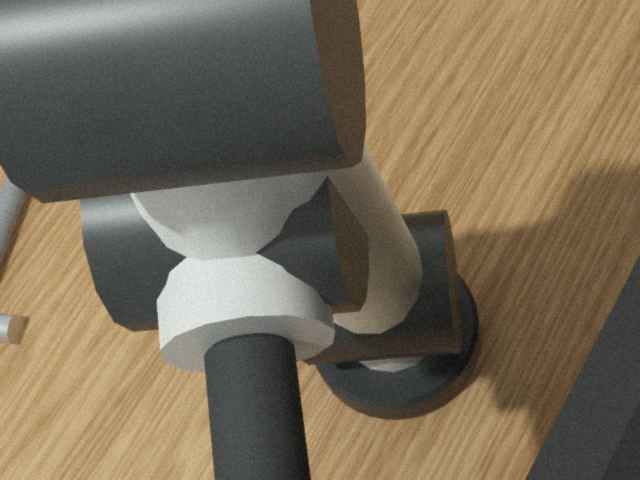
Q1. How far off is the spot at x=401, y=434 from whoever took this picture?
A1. 0.849m.

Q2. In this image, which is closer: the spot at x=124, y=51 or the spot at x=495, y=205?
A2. The spot at x=124, y=51.

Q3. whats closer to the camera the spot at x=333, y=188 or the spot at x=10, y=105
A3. The spot at x=10, y=105.

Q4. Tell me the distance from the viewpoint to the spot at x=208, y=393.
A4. 0.480m.

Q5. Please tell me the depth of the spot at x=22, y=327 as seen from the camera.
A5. 0.973m.

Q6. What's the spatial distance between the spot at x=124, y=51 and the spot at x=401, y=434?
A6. 0.576m.

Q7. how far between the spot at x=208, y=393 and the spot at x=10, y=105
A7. 0.185m.

